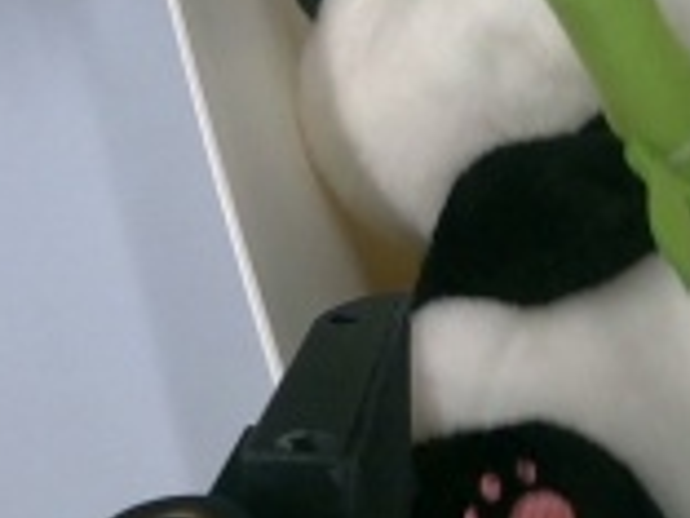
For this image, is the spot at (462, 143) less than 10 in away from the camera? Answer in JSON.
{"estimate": true}
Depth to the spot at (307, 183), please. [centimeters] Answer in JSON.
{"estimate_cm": 23.1}
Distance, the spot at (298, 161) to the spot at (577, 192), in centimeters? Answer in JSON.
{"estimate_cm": 7.6}
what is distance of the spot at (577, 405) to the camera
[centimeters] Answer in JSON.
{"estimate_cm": 16.8}
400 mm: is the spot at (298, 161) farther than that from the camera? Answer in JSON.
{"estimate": false}
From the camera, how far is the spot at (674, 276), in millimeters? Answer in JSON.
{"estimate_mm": 173}
